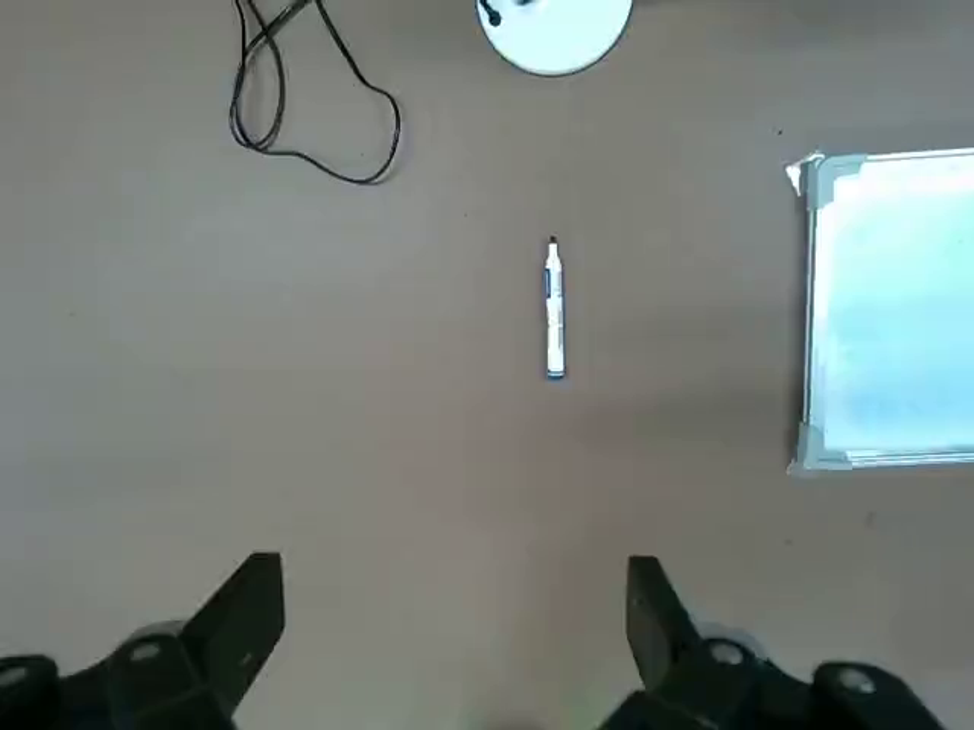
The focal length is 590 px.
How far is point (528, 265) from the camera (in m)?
0.569
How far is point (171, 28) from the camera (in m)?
0.549
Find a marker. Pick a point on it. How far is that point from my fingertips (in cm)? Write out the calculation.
Where the fingertips would meet: pixel (458, 565), depth ≈ 15.6 cm
Marker: pixel (553, 265), depth ≈ 56.2 cm
Forward = object depth - fingertip depth = 56.2 - 15.6 = 40.6 cm
Right of the fingertips ≈ 6.9 cm
Down from the fingertips ≈ -15.4 cm
Straight-line distance = √(forward² + right² + down²) = √(40.6² + 6.9² + (-15.4)²) = 44.0 cm
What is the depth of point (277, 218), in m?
0.574
